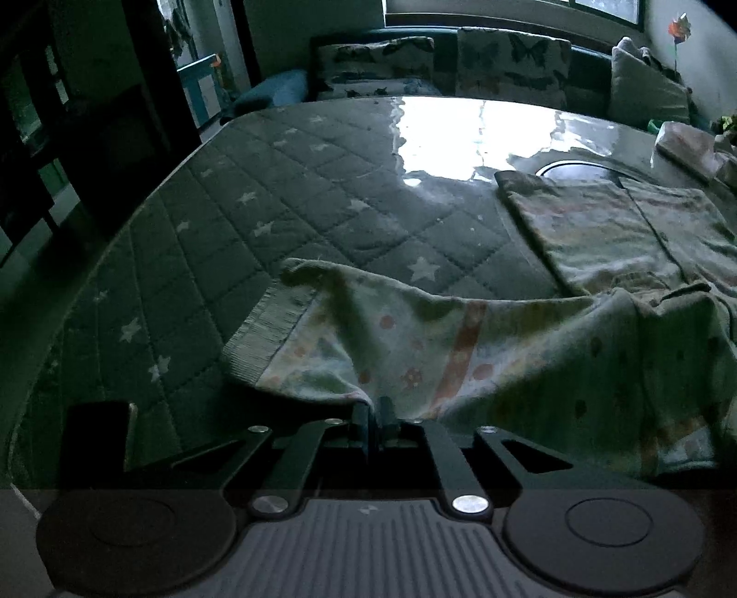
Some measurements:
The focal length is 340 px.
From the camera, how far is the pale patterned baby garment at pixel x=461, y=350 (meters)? Around 0.184 m
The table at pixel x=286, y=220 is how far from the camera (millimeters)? Around 291 mm
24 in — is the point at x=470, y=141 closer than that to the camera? Yep
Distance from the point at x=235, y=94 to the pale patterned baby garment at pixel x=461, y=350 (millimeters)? Around 3957 mm
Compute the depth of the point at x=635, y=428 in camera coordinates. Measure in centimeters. Around 13.8 cm
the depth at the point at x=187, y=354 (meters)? Around 0.213 m
